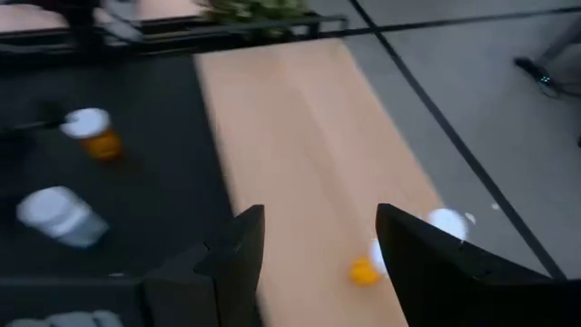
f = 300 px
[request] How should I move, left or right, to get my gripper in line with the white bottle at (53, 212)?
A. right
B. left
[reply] B. left
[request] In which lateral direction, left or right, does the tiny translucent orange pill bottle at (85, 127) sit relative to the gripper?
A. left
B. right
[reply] A. left
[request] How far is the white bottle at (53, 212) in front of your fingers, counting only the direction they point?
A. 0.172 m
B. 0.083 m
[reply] A. 0.172 m
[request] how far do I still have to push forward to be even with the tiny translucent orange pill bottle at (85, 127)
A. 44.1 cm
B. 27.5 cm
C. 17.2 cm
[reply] B. 27.5 cm
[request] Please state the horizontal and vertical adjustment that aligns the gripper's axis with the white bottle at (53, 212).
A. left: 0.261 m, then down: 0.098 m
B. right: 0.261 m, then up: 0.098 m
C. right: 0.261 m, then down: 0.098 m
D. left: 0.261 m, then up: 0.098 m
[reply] A. left: 0.261 m, then down: 0.098 m
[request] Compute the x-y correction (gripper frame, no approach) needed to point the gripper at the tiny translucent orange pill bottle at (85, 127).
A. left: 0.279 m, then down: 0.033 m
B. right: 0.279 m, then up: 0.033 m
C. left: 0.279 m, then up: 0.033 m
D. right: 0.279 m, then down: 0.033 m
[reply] A. left: 0.279 m, then down: 0.033 m
